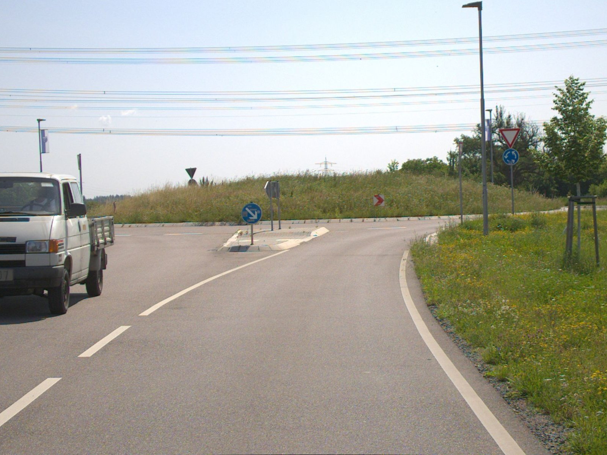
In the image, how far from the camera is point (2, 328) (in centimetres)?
1553

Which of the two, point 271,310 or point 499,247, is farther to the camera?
point 499,247

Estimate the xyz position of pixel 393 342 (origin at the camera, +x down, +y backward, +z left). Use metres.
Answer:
(1.21, -13.84, -0.96)

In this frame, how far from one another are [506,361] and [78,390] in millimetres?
3818

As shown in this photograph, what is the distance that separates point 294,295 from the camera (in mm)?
20062

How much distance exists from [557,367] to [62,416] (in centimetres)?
388

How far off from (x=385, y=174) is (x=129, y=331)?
50751mm

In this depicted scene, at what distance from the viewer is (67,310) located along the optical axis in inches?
704

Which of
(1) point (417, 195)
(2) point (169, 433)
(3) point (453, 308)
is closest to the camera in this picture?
(2) point (169, 433)

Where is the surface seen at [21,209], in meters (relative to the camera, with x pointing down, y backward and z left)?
(-0.26, -18.13, 3.93)

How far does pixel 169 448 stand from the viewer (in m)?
8.03

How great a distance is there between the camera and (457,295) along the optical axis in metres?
18.8

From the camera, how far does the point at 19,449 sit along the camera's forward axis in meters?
7.89

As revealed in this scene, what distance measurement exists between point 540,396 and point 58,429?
3.60 m

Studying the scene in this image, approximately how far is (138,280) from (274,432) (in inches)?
630

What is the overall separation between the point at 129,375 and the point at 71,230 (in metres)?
6.64

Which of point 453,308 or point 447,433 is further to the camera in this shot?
point 453,308

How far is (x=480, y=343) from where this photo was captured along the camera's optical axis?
43.8 feet

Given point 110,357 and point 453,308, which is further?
point 453,308

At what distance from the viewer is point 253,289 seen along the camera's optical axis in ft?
71.2

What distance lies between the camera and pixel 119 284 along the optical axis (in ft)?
75.5

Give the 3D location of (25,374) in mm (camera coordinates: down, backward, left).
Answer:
(1276, -11400, 2431)

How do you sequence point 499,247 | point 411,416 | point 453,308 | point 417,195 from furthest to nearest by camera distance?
1. point 417,195
2. point 499,247
3. point 453,308
4. point 411,416
